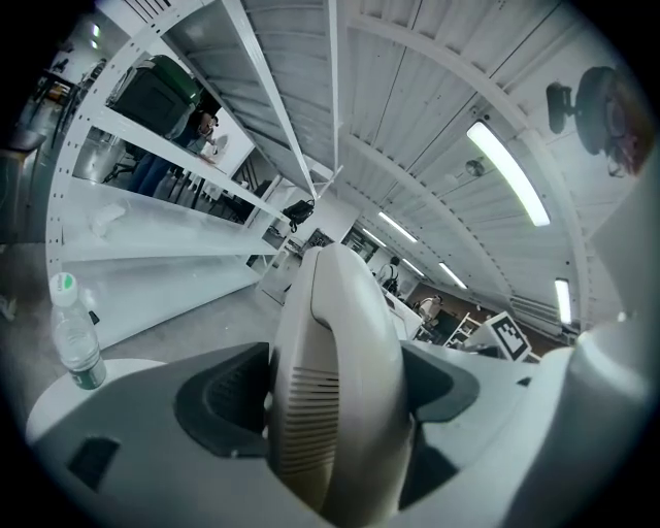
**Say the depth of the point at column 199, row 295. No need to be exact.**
97 cm

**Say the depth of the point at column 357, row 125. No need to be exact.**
203 cm

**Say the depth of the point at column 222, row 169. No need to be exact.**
294 cm

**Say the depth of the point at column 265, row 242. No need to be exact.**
189 cm

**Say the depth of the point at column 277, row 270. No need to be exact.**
315 cm

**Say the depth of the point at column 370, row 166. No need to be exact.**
291 cm

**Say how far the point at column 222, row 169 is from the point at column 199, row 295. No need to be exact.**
363 cm

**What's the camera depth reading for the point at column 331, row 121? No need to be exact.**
95 cm

